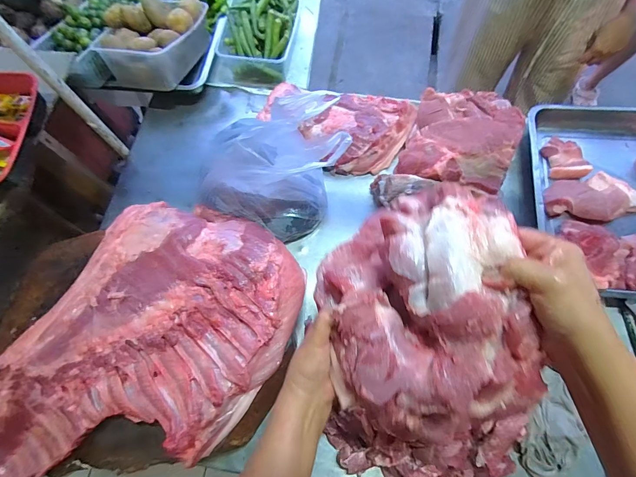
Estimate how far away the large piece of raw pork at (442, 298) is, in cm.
34.5
